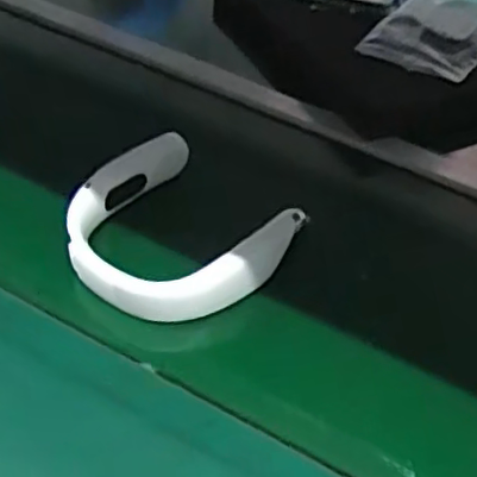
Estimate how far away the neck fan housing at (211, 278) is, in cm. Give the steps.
Opposite edges: (82, 184), (257, 290)
True span ≈ 19.4 cm
Span in the image = √((257 − 82)² + (290 − 184)²) = 205 px
Focal length ≈ 730 px
Depth = focal length × true span ÷ span in the image = 730 × 19.4 ÷ 205 = 69.1 cm
